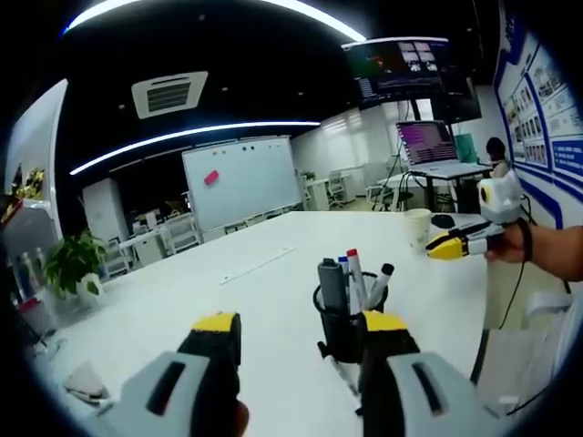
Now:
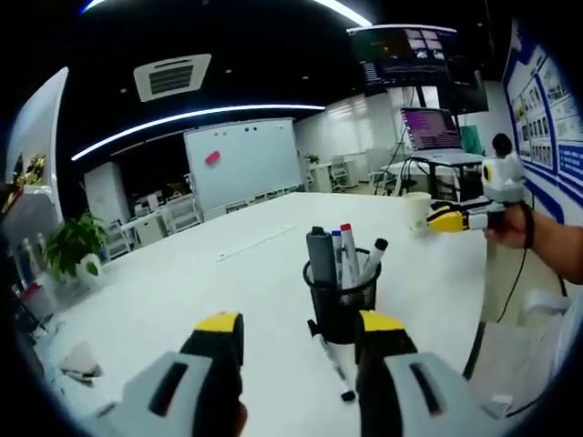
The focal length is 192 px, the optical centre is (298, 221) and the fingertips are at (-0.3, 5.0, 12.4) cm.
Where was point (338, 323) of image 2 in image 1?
[347, 343]
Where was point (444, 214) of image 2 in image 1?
[443, 242]
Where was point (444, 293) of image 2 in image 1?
[447, 308]
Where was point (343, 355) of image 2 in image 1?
[354, 372]
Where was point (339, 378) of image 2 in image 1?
[351, 395]
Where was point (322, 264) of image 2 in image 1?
[333, 292]
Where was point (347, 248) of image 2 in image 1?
[354, 272]
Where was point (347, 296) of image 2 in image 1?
[356, 319]
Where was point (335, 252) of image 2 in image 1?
[344, 279]
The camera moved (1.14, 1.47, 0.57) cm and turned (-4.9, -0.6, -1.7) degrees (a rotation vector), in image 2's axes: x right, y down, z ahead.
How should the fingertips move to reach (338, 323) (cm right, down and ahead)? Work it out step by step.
Match in image 1: (347, 343)
Lens distortion: too large to triangulate
Depth by eye ≈ 19.0 cm
Right of the camera ≈ 4.5 cm
Down from the camera ≈ 11.4 cm
Offset = (right, down, depth) - fingertips = (4.5, 11.4, 19.0) - (-0.3, 5.0, 12.4) = (4.8, 6.4, 6.6) cm
Would the fingertips close on that exact spot? no
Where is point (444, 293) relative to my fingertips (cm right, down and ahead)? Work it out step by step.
Match in image 1: (447, 308)
Lens distortion: too large to triangulate
Depth by eye ≈ 22.1 cm
Right of the camera ≈ 23.1 cm
Down from the camera ≈ 11.3 cm
Offset = (right, down, depth) - fingertips = (23.1, 11.3, 22.1) - (-0.3, 5.0, 12.4) = (23.4, 6.3, 9.7) cm
Would the fingertips close on that exact spot? no
